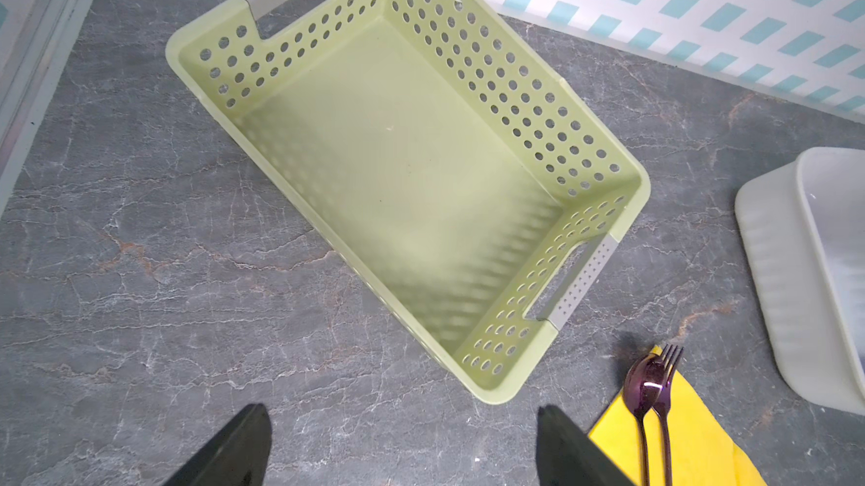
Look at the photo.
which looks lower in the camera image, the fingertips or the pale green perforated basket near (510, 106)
The fingertips
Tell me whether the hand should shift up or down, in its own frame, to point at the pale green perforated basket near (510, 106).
Up
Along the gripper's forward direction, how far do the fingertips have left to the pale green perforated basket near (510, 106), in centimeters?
25.5 centimeters
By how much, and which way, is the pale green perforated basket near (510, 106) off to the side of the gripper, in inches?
Right 4.1 inches
